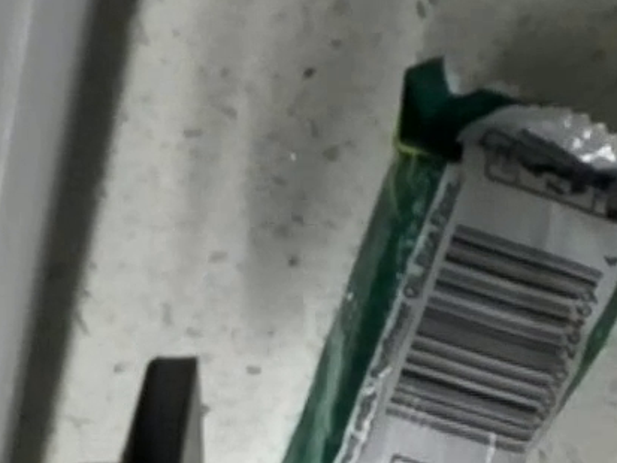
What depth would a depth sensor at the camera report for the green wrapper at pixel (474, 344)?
Roughly 16.6 cm from the viewpoint.

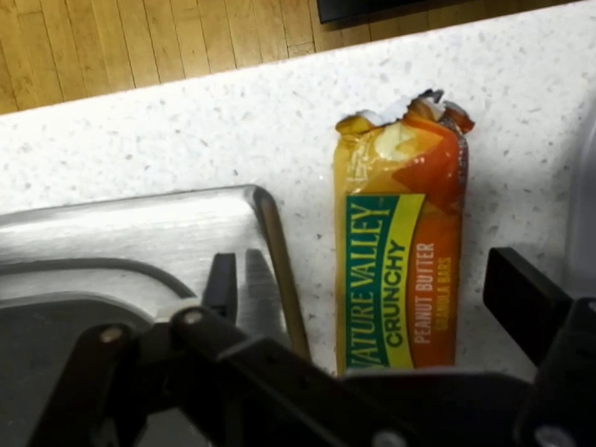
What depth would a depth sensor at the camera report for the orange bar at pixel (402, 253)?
Roughly 15.2 cm from the viewpoint.

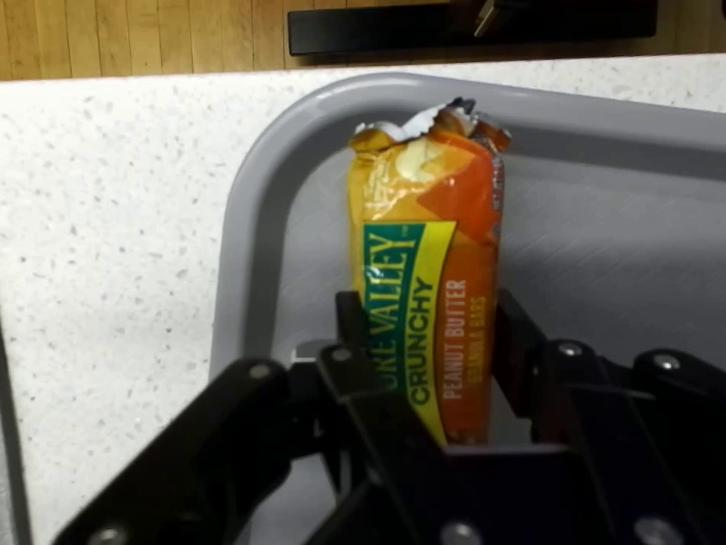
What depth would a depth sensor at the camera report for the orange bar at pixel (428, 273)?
Roughly 14.8 cm from the viewpoint.

